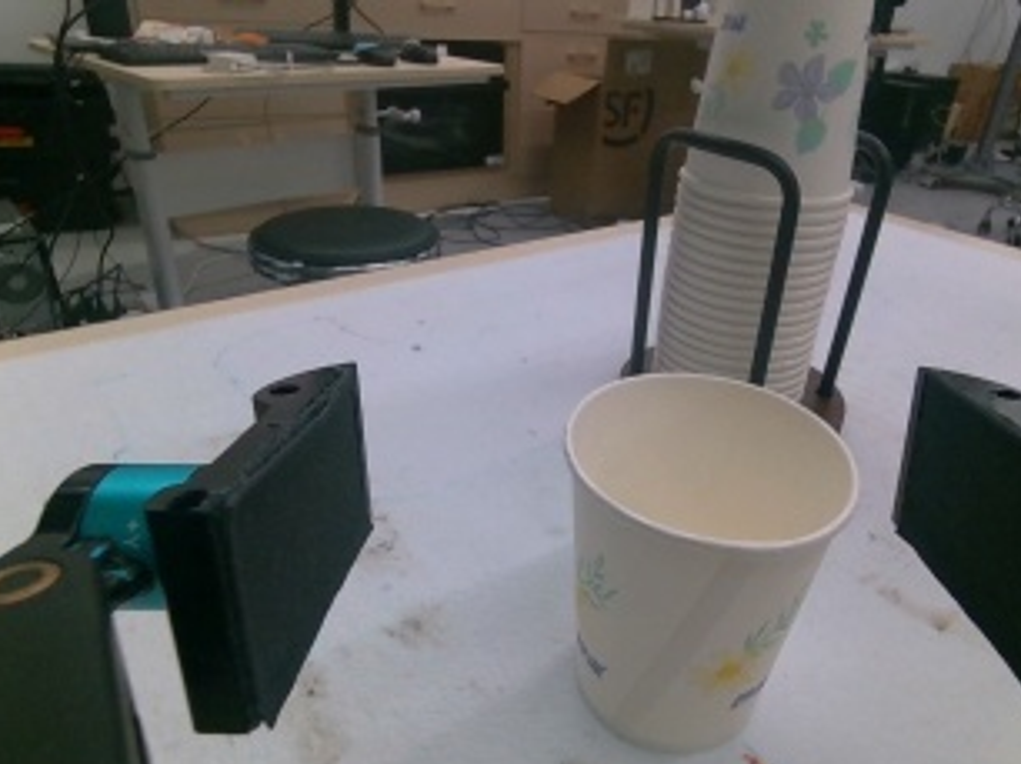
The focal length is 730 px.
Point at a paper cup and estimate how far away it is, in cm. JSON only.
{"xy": [712, 558], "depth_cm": 14.4}
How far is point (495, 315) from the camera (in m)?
0.43
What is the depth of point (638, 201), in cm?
273.5
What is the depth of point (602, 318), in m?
0.44
